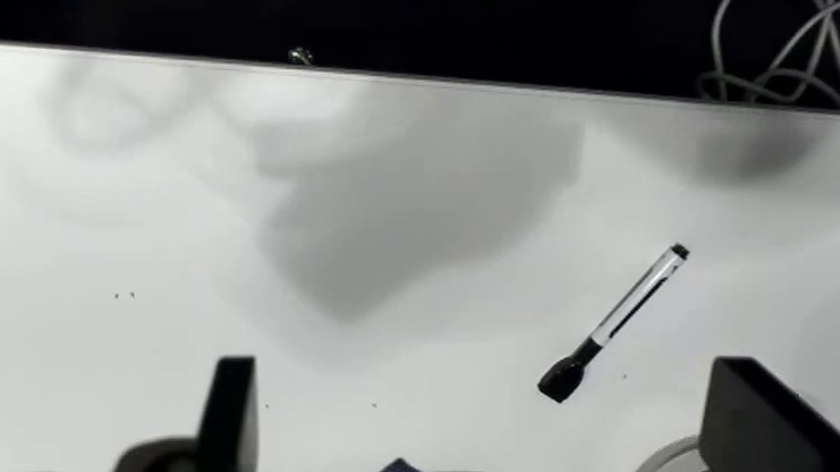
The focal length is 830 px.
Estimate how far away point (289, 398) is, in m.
0.55
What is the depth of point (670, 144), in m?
0.47
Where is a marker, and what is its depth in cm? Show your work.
Location: (559, 384)
Edges: (546, 395), (687, 251)
Size in pixels = sqrt((687 - 546)^2 + (395 - 251)^2) = 202 px
True size: about 12.1 cm
Distance = focal length * true size / size in pixels = 830 * 12.1 / 202 = 49.7 cm
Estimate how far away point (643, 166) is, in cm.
47.0
